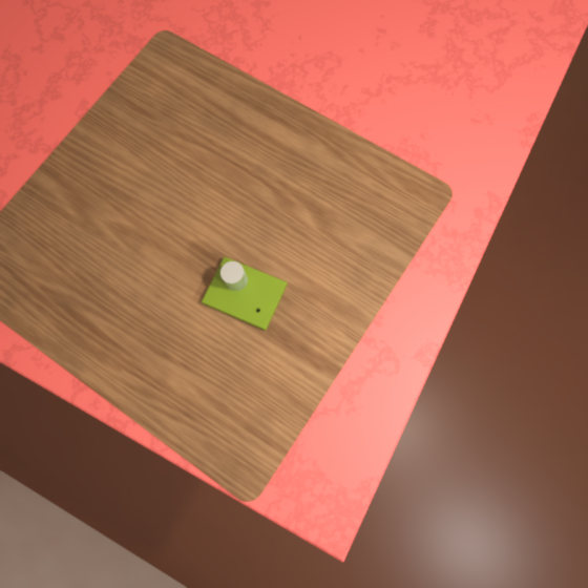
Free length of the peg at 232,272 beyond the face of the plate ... 26 mm
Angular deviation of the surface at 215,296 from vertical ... 90 deg
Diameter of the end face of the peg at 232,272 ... 22 mm
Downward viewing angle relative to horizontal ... 74 deg
